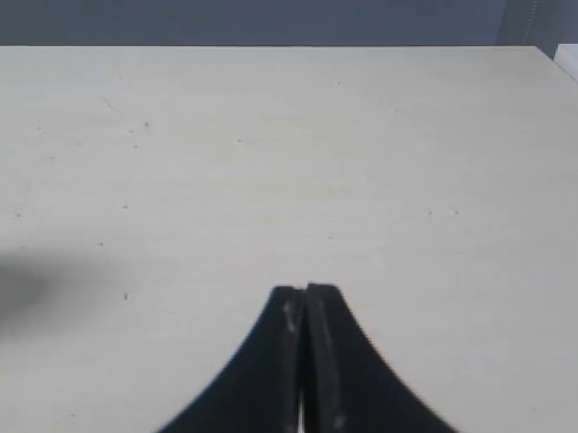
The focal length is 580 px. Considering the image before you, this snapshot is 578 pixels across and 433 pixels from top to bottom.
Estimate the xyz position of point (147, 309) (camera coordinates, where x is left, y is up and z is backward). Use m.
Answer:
(0.081, -0.053, -0.344)

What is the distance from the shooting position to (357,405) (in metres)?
0.08

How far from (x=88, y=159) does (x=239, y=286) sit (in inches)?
7.21

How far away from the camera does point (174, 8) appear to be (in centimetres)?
83.1

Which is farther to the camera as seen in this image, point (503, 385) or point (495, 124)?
point (495, 124)

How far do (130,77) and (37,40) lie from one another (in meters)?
0.36

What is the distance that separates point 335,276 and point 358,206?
0.07 m

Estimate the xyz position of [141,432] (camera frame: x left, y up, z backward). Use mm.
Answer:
(68, -100, -286)

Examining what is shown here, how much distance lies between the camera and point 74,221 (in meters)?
0.40

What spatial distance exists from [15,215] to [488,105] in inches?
16.37

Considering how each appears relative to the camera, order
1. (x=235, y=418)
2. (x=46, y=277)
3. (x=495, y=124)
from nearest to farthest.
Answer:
(x=235, y=418) → (x=46, y=277) → (x=495, y=124)

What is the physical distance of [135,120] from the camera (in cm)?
50.6

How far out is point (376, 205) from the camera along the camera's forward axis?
42.6 cm

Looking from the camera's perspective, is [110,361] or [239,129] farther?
[239,129]

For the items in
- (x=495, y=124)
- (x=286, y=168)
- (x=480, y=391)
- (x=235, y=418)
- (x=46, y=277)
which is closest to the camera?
(x=235, y=418)

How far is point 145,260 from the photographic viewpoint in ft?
1.23

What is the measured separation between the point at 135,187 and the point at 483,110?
325 mm

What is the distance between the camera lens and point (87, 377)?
30.8 cm

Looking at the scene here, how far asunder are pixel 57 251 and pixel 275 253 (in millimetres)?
137

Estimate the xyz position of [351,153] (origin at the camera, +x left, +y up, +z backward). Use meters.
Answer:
(-0.052, 0.053, -0.480)

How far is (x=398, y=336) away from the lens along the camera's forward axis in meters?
0.33

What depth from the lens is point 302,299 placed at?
0.356 feet

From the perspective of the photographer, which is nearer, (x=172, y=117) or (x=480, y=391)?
(x=480, y=391)
